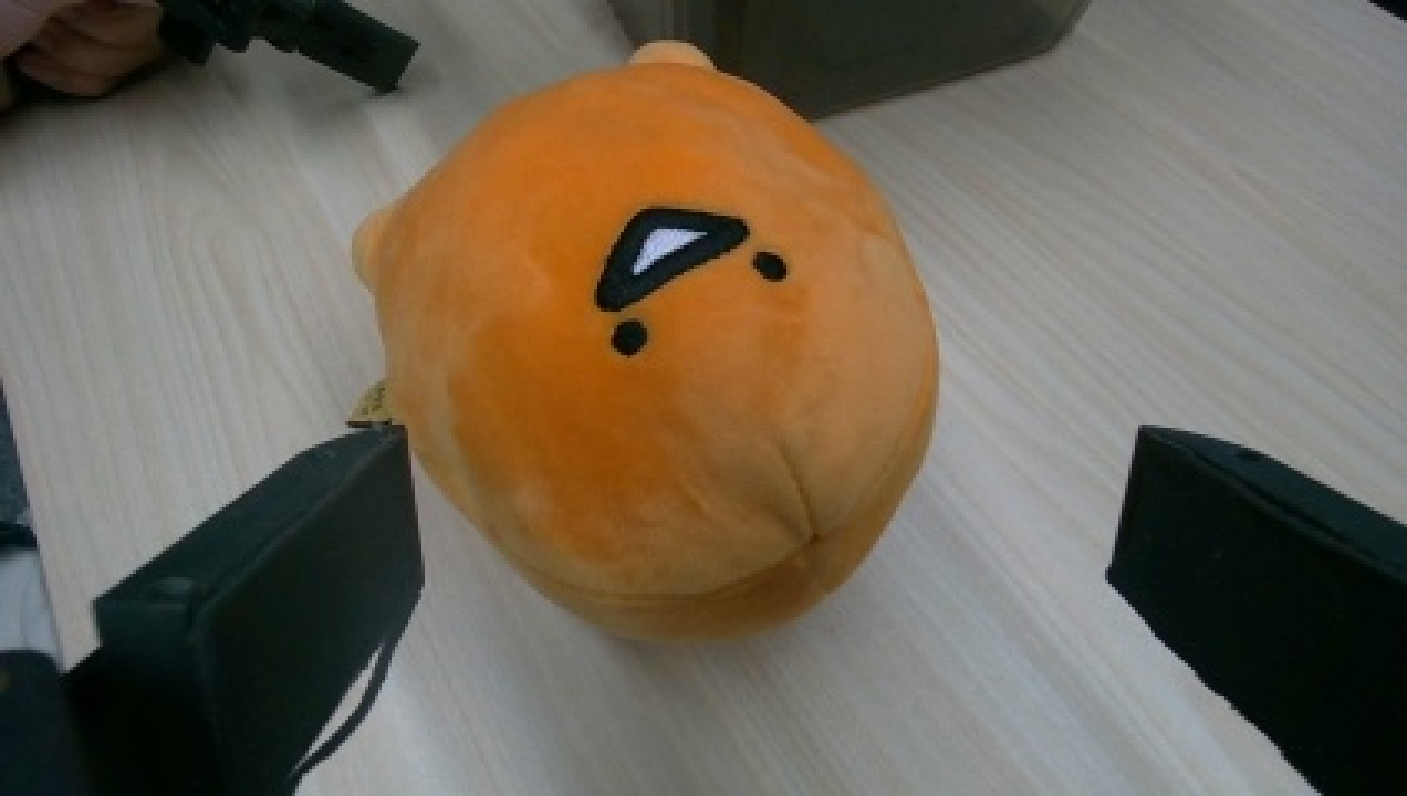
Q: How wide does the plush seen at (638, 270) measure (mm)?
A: 105 millimetres
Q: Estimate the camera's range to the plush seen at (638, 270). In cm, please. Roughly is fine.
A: 12 centimetres
